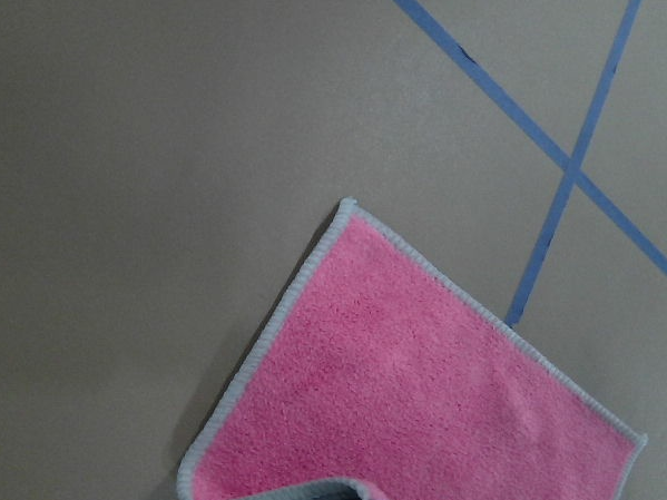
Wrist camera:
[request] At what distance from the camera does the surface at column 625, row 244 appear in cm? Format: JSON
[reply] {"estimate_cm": 33.2}
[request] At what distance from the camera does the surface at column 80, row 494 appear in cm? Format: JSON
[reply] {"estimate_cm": 18.4}
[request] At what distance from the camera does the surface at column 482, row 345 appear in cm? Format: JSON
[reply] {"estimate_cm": 26.7}
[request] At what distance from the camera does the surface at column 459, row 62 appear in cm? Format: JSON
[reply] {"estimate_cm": 27.5}
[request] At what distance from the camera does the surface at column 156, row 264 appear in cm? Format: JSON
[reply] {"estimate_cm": 20.0}
